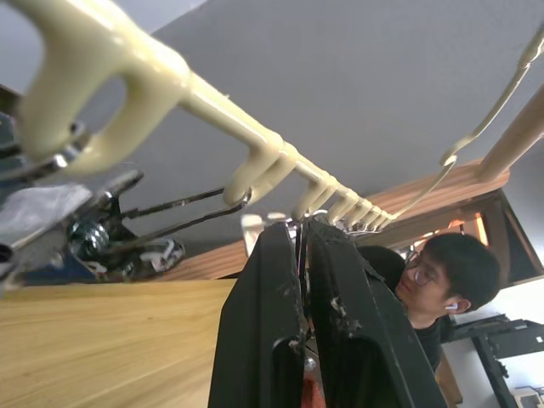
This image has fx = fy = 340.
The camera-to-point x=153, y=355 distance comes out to 362 millimetres.
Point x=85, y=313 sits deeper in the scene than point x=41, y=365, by 51 millimetres.
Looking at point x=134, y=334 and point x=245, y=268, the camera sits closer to point x=245, y=268.
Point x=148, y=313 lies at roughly 376 millimetres from the camera.
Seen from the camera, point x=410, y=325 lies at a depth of 63 millimetres.
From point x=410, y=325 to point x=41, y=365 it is 295 millimetres.
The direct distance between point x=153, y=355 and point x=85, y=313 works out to 98 millimetres.
